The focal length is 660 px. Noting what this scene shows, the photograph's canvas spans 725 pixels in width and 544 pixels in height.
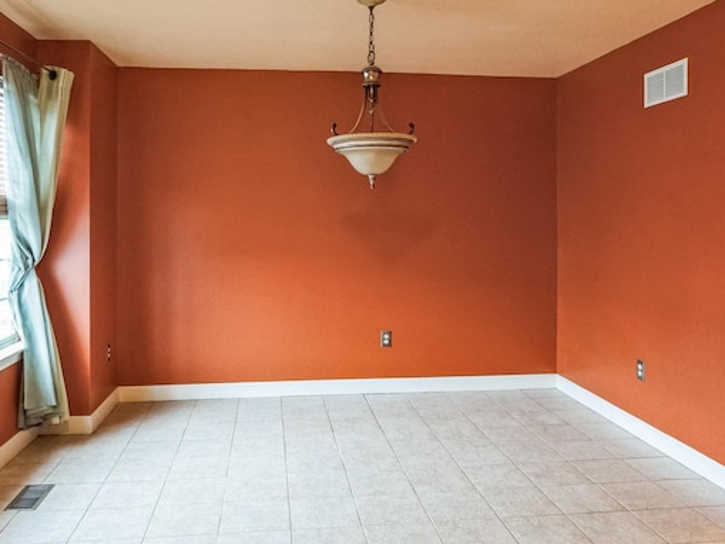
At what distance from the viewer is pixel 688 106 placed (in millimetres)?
3468

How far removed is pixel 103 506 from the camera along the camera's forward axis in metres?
2.96

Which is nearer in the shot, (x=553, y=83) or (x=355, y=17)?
(x=355, y=17)

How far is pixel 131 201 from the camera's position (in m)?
4.69

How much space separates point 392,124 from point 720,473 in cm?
305

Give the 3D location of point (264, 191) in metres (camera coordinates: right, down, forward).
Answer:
(-0.72, -0.59, 4.80)

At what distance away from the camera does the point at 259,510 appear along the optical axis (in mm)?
2939

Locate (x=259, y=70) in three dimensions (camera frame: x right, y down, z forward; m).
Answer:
(-0.74, -1.44, 4.73)

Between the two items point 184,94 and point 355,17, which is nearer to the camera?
point 355,17

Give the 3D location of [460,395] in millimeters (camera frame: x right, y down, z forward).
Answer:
(730, 917, 4945)

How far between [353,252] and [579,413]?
6.30ft

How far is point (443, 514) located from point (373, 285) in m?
2.27

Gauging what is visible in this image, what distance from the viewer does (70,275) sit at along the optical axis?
13.0ft

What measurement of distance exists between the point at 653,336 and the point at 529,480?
3.95 feet

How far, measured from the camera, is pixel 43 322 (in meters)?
3.69

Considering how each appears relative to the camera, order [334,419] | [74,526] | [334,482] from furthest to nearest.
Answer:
[334,419]
[334,482]
[74,526]

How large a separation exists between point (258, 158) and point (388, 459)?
2.36 metres

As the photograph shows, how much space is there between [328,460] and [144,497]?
0.97 metres

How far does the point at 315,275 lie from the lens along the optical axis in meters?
4.88

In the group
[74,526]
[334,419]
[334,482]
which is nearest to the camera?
[74,526]

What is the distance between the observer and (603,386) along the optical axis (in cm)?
446

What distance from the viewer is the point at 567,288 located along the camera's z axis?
5.01 metres
